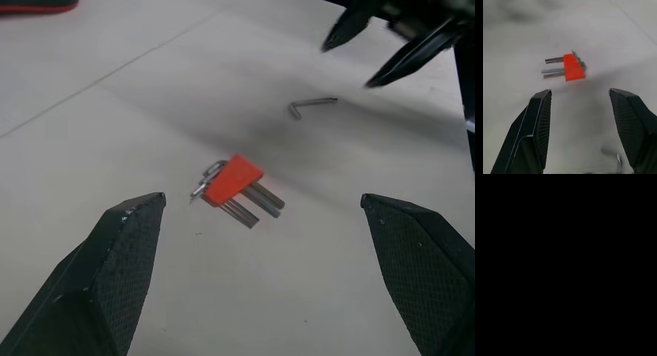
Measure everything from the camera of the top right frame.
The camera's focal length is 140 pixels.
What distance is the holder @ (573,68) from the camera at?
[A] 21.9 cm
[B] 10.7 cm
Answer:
A
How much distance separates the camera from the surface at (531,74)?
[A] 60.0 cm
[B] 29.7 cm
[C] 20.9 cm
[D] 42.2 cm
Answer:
C
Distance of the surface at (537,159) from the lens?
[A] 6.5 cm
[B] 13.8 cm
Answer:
A
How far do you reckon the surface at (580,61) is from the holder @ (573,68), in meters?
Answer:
0.020 m.
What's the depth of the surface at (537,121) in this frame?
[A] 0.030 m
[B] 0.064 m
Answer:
B
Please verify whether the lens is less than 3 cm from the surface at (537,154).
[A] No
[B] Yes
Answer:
A
